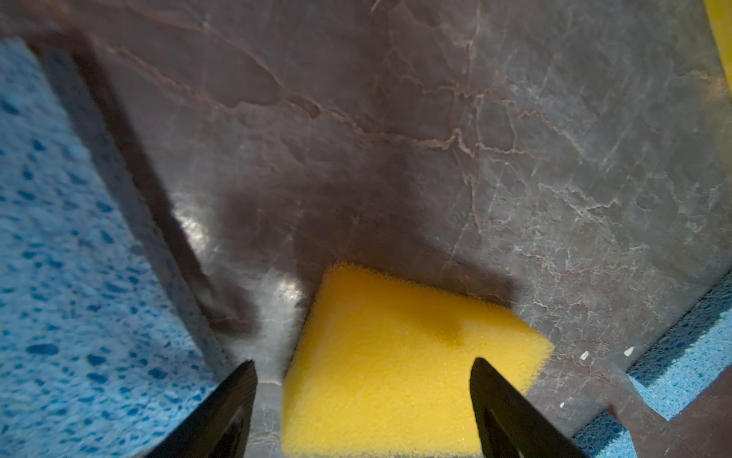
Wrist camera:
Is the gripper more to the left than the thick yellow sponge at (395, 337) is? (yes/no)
Yes.
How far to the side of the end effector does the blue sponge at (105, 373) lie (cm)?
8.3 cm left.
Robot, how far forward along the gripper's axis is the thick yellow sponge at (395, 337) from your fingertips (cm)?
Roughly 0.5 cm.
